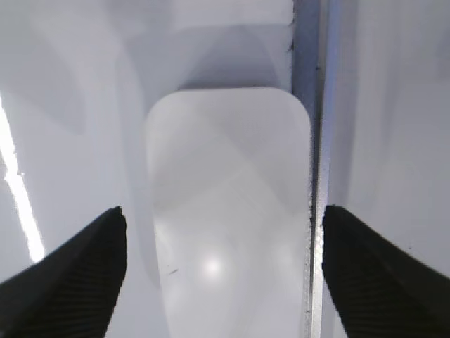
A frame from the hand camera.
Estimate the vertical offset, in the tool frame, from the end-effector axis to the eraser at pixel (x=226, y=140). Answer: Up 2.3 cm.
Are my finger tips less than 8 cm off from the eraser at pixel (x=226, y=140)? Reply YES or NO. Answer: YES.
